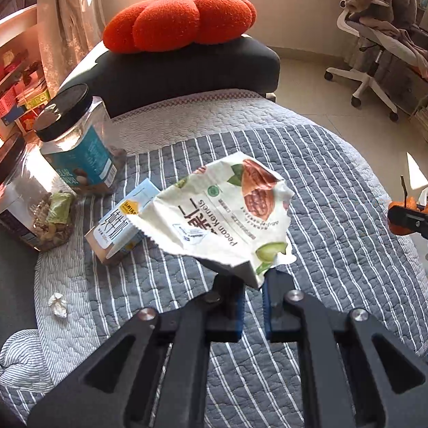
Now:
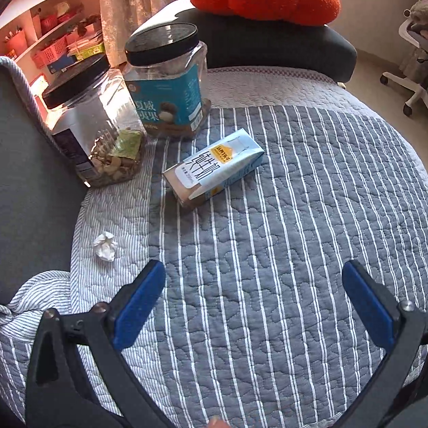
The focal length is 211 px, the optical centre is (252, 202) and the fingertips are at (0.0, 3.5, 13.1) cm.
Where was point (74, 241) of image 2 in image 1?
[36, 302]
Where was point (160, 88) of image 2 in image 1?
[68, 158]
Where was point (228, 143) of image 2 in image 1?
[134, 197]
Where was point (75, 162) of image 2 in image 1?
[20, 234]
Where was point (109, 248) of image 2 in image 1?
[60, 306]
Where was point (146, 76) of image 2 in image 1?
[56, 149]
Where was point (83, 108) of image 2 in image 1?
[19, 182]
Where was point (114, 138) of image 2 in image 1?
[49, 204]
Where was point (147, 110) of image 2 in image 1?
[66, 176]
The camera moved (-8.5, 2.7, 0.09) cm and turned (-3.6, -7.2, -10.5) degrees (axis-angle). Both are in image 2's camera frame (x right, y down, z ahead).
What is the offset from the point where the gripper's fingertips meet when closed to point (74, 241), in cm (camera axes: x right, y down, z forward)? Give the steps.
Match in image 1: (36, 302)
Lens distortion: too large to triangulate
Depth by eye ≈ 19.7 cm
Right of the camera ≈ -23.0 cm
Down from the camera ≈ 4.9 cm
From the fingertips = (right, down, depth) − fingertips = (-23.0, 4.9, 19.7) − (0.0, 3.5, 13.1) = (-23.0, 1.4, 6.6) cm
Is that point where the fingertips would close? no
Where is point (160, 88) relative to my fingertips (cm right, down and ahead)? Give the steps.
Match in image 1: (68, 158)
Lens distortion: too large to triangulate
Depth by eye ≈ 20.4 cm
Right of the camera ≈ -10.8 cm
Down from the camera ≈ -13.4 cm
From the fingertips = (right, down, depth) − fingertips = (-10.8, -13.4, 20.4) − (0.0, 3.5, 13.1) = (-10.8, -16.9, 7.3) cm
Is that point where the fingertips would close? no
